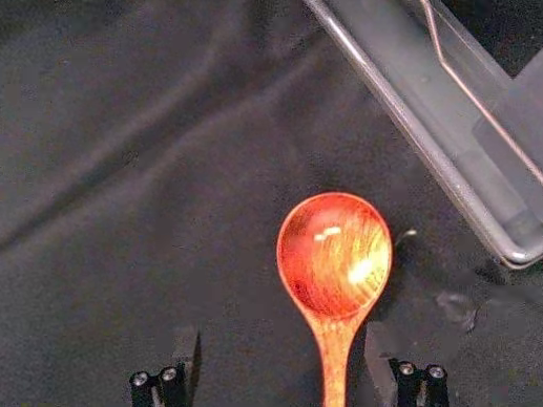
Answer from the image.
- Depth of the spoon at pixel (x=337, y=263) from the viewer (inches)? Just the number.
= 9
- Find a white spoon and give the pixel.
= No white spoon visible
- I'd like to know the distance between the surface at (x=271, y=275) and the surface at (x=467, y=348). Answer in inches. Just the number.
= 5
